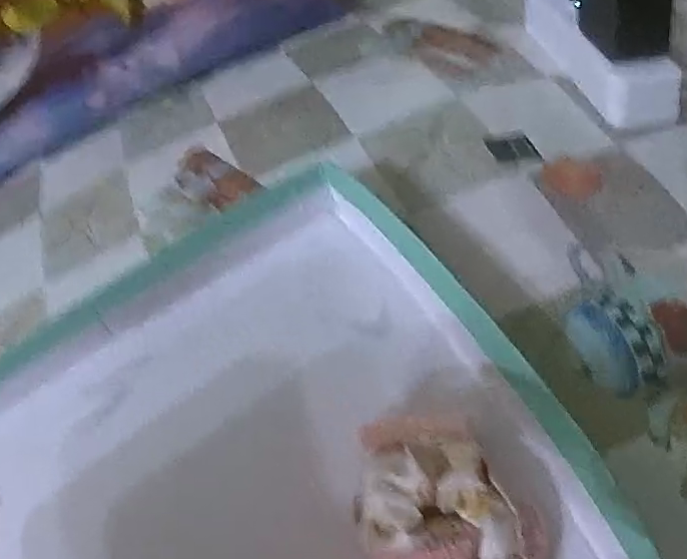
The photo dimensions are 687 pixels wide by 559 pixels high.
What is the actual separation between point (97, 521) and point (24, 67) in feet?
1.066

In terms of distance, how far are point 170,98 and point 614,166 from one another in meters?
0.290

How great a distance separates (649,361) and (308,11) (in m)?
0.330

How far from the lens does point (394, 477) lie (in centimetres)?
19.1

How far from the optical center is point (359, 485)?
21.0 centimetres

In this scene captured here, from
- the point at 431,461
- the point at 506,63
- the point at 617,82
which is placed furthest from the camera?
the point at 506,63

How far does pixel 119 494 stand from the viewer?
0.740 ft

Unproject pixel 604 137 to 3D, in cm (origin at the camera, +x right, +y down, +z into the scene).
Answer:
(14.1, -8.0, 30.5)

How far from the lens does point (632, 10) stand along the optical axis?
27.0cm

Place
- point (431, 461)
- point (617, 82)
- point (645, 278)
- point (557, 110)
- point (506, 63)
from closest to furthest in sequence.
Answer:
1. point (431, 461)
2. point (645, 278)
3. point (617, 82)
4. point (557, 110)
5. point (506, 63)

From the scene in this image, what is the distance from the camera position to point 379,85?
14.07 inches

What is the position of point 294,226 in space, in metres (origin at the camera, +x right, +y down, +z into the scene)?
(-0.022, -0.025, 0.288)

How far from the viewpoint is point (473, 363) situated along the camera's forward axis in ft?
0.758

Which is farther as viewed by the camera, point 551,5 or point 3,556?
point 551,5

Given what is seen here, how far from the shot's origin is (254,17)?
0.414m

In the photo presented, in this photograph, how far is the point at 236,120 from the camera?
1.206 feet

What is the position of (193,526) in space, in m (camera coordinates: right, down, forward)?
(-0.055, 0.092, 0.211)

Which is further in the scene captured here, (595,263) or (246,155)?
(246,155)

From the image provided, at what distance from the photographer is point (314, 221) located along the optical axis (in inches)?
11.44

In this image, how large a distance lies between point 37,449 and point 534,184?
0.265 metres

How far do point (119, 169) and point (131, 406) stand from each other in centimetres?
17.7

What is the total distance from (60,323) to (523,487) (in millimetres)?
207

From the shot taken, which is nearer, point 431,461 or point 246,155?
point 431,461
